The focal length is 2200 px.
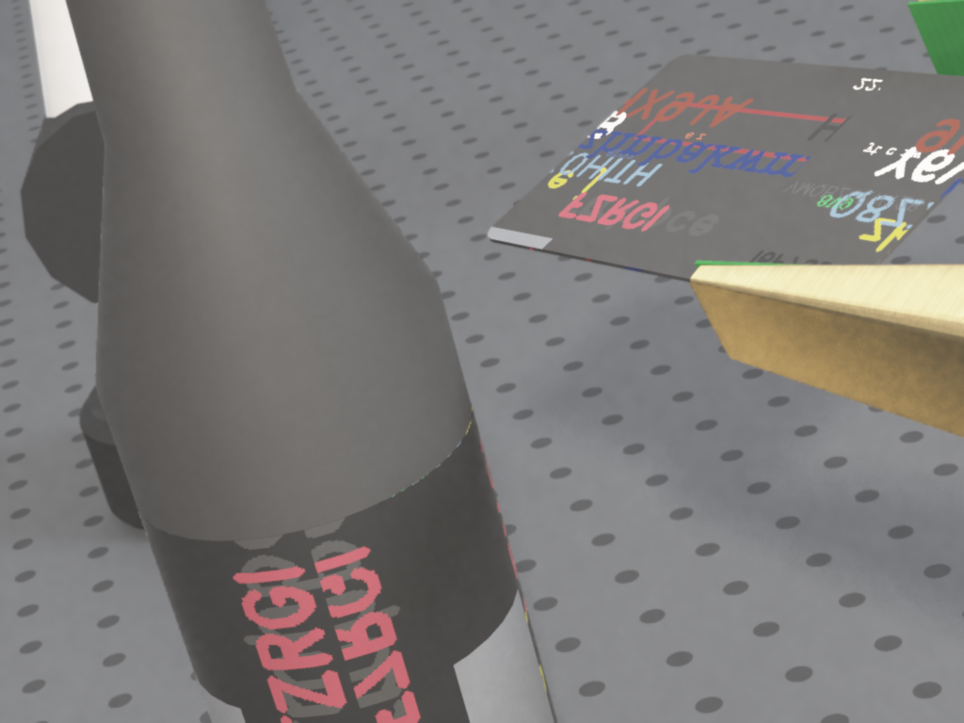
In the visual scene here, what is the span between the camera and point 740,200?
1.156ft

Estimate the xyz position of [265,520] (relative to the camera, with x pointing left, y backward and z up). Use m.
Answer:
(0.035, -0.352, -0.025)

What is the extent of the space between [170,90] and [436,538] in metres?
0.085

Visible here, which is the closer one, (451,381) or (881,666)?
(451,381)

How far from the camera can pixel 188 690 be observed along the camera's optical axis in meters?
0.545

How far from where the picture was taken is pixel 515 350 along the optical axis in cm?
68.3

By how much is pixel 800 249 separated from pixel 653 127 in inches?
2.42

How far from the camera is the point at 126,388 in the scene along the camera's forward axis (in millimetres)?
353

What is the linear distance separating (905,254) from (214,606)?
14.42 inches

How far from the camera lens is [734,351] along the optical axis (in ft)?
1.085

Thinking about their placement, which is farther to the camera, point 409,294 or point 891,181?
point 409,294

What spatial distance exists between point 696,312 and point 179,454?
0.346 meters

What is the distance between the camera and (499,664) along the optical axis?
0.379 metres

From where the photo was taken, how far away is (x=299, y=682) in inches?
14.39

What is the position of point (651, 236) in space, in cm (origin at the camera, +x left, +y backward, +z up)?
(-2.8, -35.7, 2.0)

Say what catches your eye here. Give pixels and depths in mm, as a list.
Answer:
- card (751,168): 359 mm

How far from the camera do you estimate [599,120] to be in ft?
2.830

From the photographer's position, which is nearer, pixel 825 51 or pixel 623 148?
pixel 623 148
